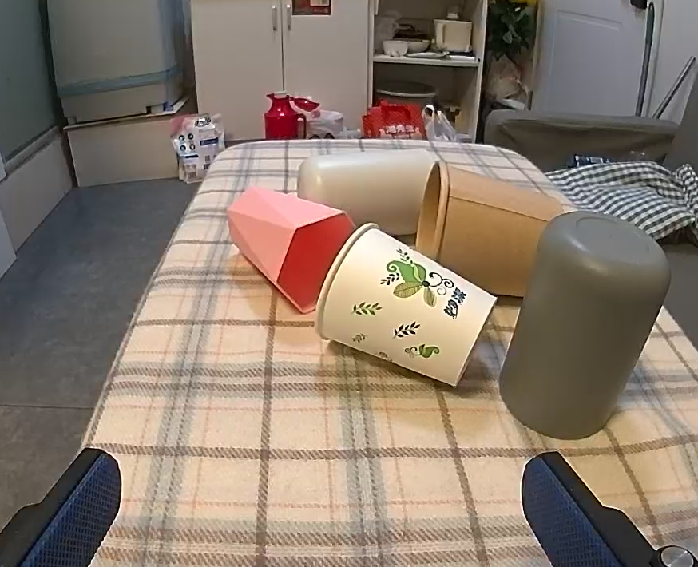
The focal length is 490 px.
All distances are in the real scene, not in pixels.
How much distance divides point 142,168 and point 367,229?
6.084ft

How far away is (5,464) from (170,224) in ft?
3.240

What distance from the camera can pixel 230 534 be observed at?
7.32 inches

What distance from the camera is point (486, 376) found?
0.274m

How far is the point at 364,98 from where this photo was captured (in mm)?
1905

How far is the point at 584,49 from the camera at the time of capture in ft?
5.335

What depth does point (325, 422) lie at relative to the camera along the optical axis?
24.1 cm

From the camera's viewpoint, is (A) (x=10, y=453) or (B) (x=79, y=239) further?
(B) (x=79, y=239)

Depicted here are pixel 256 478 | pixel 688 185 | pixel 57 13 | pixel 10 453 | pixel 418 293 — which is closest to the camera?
pixel 256 478

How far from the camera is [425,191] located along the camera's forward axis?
0.353 m

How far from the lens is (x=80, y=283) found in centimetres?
124.4

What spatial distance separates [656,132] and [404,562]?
1314mm

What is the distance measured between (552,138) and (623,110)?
63.1 cm

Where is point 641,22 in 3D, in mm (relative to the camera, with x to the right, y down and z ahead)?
(972, -870, 1245)

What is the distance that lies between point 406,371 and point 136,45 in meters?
1.827

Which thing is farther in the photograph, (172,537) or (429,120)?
(429,120)

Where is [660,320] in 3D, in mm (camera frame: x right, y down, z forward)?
(240, 24, 323)

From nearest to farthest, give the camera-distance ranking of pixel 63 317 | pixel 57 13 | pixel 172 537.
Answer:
pixel 172 537
pixel 63 317
pixel 57 13

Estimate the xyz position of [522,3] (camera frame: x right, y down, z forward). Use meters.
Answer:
(0.784, -1.251, 1.840)

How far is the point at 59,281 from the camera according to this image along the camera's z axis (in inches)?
49.11

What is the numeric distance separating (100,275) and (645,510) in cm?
139.3

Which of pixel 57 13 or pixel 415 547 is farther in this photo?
pixel 57 13

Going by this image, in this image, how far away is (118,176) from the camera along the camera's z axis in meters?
1.859
